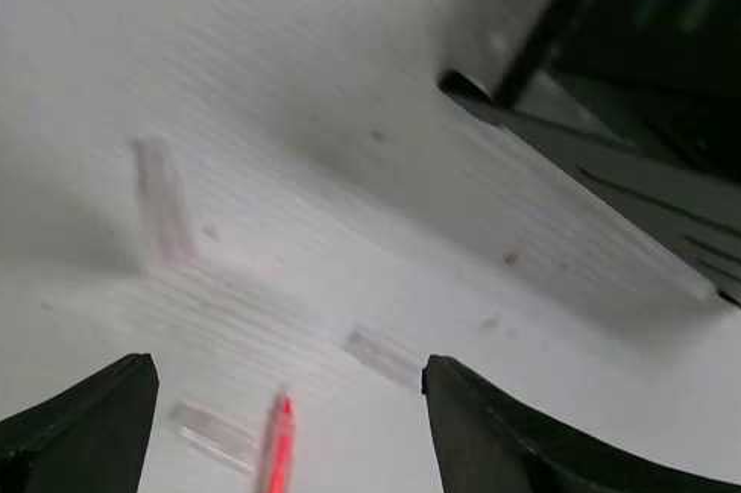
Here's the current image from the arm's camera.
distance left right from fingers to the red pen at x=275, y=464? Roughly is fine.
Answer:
8 mm left
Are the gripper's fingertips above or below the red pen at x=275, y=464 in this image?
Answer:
Above
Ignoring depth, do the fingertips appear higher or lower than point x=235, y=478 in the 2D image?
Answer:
Higher
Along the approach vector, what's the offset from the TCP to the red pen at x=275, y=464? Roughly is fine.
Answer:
Approx. 9 mm
